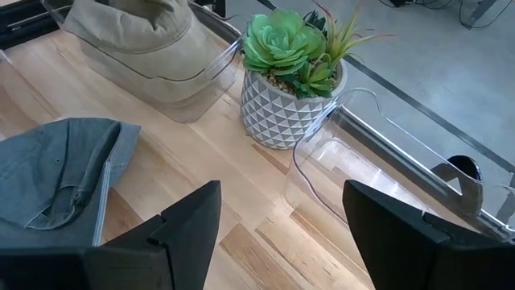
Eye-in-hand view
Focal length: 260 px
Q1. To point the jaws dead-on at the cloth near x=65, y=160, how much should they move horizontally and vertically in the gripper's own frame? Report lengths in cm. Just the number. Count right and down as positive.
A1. (-26.7, 8.2)

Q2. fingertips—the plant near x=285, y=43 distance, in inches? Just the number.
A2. 9.1

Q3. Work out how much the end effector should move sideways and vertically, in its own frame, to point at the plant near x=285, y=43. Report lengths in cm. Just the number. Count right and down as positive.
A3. (1.6, -6.0)

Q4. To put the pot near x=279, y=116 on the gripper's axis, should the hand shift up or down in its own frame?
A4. down

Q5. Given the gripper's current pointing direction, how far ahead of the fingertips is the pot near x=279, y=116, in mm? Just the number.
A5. 230

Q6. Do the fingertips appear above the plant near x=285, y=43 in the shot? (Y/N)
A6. N

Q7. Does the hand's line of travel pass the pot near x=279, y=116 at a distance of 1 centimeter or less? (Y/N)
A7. N

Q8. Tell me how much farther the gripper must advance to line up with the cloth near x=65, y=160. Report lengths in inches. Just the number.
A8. 8.4

